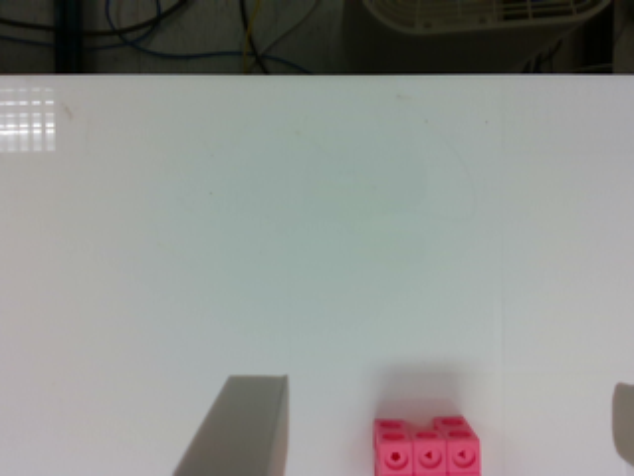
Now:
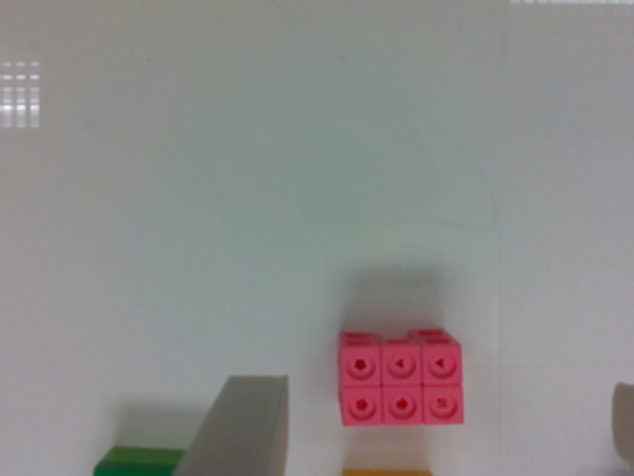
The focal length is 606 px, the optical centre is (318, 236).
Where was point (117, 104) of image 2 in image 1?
[183, 230]
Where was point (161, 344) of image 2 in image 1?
hidden
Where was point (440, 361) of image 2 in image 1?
[462, 453]
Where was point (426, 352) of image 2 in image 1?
[451, 445]
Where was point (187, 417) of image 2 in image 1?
out of view
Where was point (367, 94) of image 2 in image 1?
[394, 218]
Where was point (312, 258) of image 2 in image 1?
[349, 357]
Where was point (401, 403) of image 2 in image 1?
out of view
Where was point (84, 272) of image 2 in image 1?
[156, 373]
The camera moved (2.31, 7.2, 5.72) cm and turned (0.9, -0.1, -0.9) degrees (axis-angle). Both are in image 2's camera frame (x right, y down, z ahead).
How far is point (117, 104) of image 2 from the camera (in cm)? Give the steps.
Same point in image 1: (183, 230)
Lens distortion: small
Without the rotation = (183, 230) rotated by (-0.9, 0.1, 0.9) degrees = (184, 237)
Shift in y = 237 - 104 = 133 px
Pixels from centre = 237 - 236 = 1 px
Depth = (focal length * move down - pixels from centre * move ahead) / shift = (606 * 7.2 - 1 * 5.72) / 133 = (4363.2 - 5.72) / 133 = 4357.48 / 133 = 32.8 cm
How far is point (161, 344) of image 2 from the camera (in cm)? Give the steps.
Same point in image 1: hidden, so can't triangulate
Depth by eye ~ 33.2 cm
